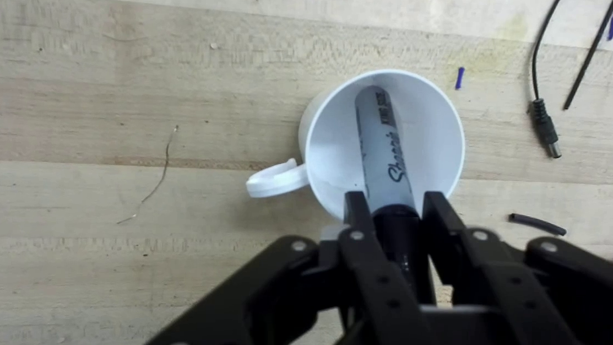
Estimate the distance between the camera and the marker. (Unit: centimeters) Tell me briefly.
19.2 cm, roughly.
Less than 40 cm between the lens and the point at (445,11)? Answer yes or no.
Yes.
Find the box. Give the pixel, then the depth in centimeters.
This photo doesn't show any box.
